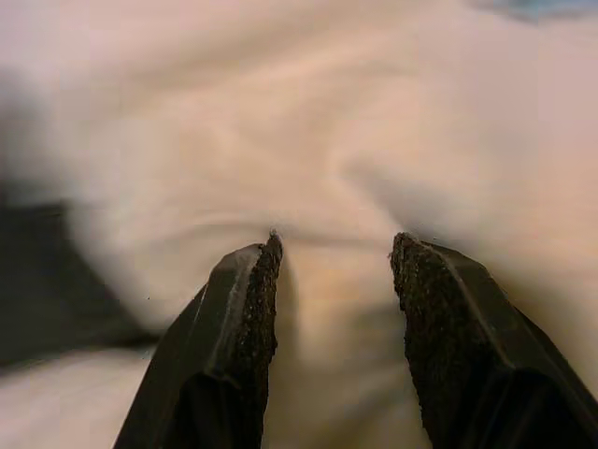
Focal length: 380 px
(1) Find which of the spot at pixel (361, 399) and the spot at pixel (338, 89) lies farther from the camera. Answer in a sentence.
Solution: That's the spot at pixel (338, 89).
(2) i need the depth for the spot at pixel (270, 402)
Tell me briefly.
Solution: Roughly 9.1 cm from the viewpoint.
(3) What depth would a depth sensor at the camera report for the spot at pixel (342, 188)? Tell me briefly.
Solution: About 10.5 cm from the camera.
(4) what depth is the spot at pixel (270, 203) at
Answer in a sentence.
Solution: It's roughly 10.6 cm from the lens.
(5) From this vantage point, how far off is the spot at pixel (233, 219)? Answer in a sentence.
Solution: Its depth is about 10.5 cm.
